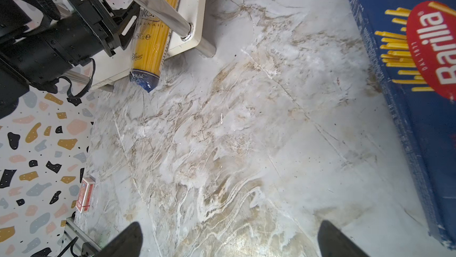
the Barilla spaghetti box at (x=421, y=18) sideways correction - 16.3 centimeters right
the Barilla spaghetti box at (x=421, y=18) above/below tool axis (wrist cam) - 9.7 centimeters up
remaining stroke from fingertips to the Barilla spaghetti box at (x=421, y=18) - 11.0 centimeters
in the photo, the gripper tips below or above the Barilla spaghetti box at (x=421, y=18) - below
